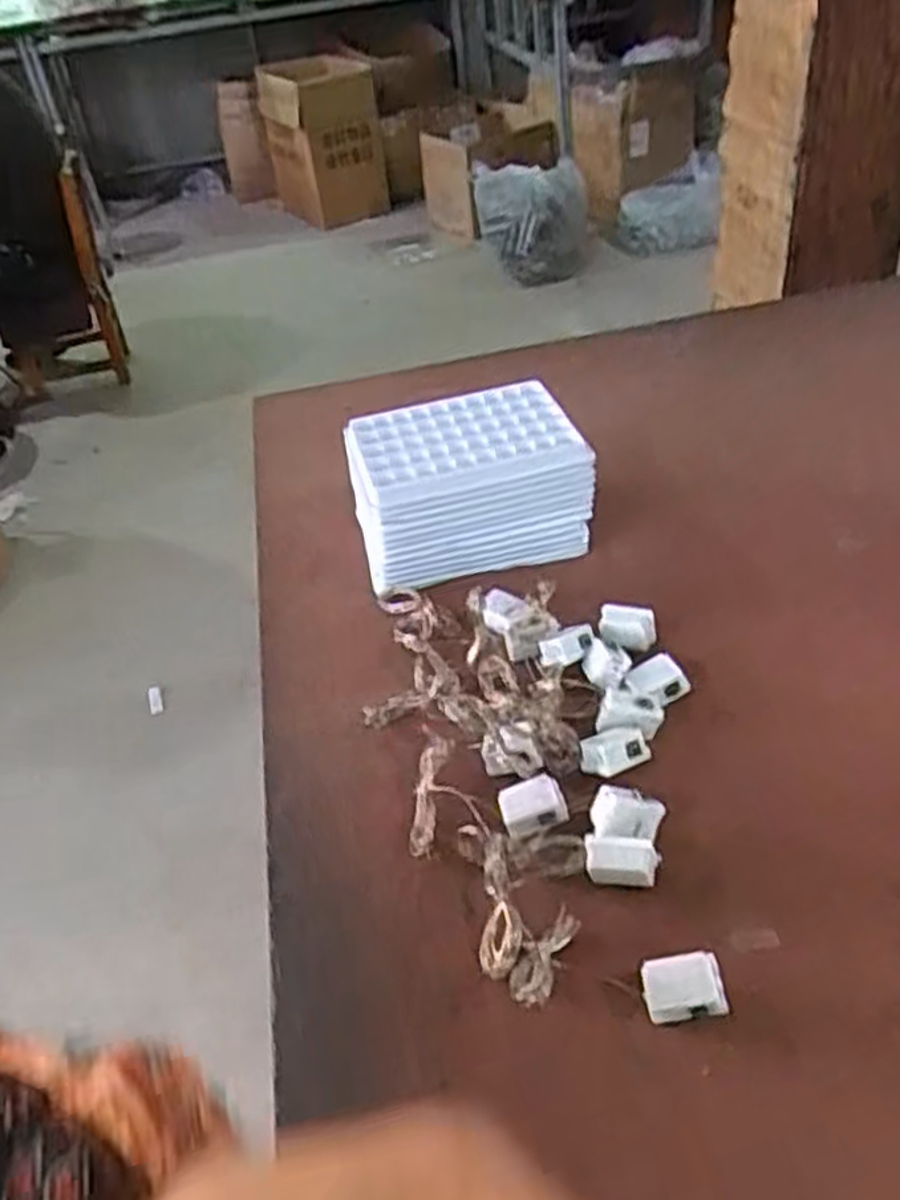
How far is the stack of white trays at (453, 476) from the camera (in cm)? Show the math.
Opposite edges: (355, 509), (595, 460)
True span ~ 14.6 cm
Span in the image = sqrt((595 - 355)**2 + (509 - 460)**2) = 245 px
Focal length ~ 910 px
Distance from the camera = focal length * true span / span in the image = 910 * 14.6 / 245 = 54.2 cm
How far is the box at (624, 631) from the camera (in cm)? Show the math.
Opposite edges: (598, 627), (656, 627)
True span ~ 3.0 cm
Span in the image = 656 - 598 = 58 px
Distance from the camera = focal length * true span / span in the image = 910 * 3.0 / 58 = 47.1 cm
